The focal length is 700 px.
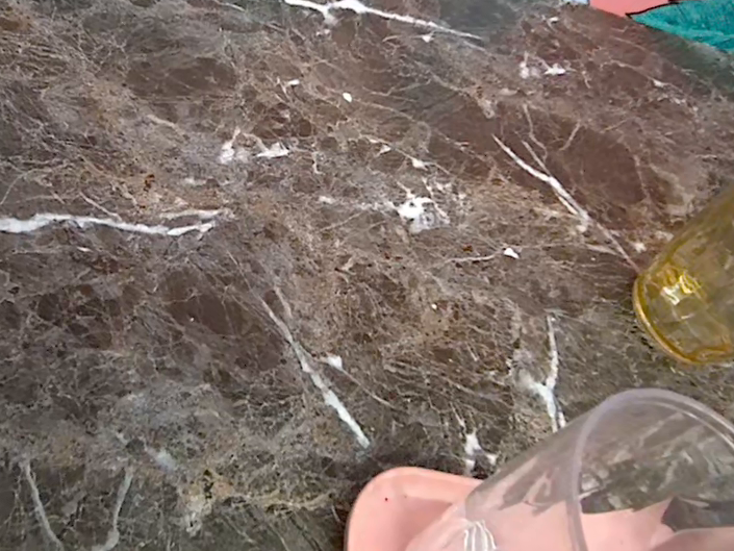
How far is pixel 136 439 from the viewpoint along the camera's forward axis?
1.009ft

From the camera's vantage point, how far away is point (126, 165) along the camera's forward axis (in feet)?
1.203

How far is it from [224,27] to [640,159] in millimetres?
311

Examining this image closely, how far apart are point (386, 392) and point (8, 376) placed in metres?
0.185

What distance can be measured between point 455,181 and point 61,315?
256 millimetres

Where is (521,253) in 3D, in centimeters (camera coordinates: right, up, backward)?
(8.9, 1.5, -45.4)

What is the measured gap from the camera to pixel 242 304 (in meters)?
0.359

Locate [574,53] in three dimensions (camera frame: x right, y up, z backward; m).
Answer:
(0.155, 0.164, -0.573)

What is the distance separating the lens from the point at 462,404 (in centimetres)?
38.8

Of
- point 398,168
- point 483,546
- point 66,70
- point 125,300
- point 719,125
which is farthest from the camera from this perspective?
point 719,125

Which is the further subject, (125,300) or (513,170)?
(513,170)

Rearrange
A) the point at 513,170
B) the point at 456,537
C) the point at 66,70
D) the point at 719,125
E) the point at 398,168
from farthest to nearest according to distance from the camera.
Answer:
the point at 719,125, the point at 513,170, the point at 398,168, the point at 66,70, the point at 456,537

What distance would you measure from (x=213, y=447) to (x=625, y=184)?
0.344 m

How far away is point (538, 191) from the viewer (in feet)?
1.595

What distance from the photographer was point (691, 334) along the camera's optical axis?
439mm

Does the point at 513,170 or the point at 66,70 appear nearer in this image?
the point at 66,70

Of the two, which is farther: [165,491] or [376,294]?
[376,294]

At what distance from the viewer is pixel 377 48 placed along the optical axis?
1.601 ft

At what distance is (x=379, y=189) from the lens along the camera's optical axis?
432 millimetres

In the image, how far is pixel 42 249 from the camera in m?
0.326

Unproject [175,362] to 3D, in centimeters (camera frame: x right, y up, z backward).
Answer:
(-9.4, -3.9, -33.0)

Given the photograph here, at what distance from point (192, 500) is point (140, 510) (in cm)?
2.3

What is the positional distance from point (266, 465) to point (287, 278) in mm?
95
